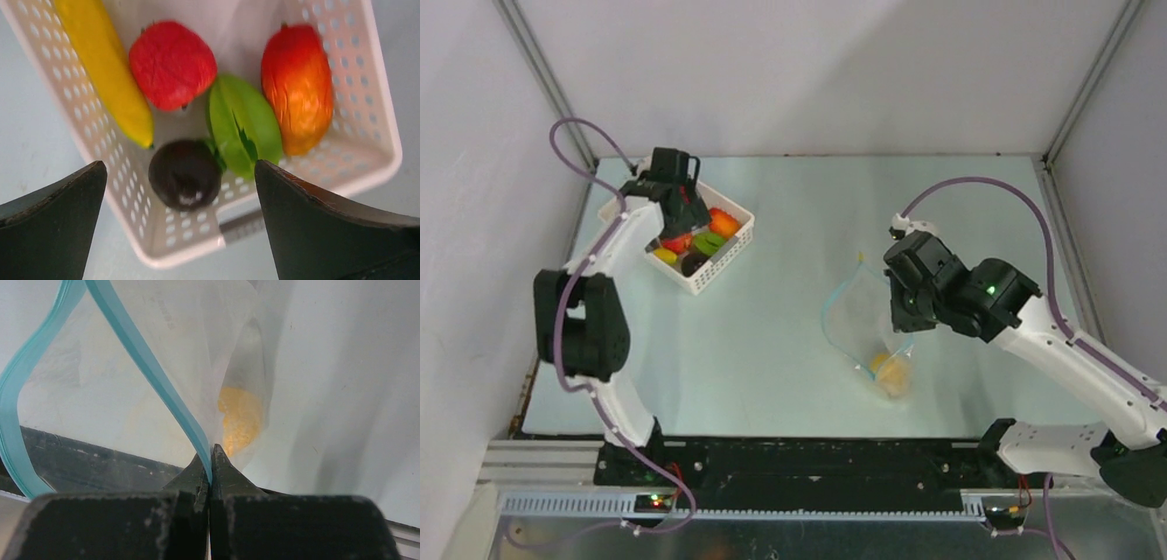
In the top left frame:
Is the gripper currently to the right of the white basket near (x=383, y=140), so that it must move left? No.
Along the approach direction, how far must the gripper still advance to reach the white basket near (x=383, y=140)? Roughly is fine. 4 cm.
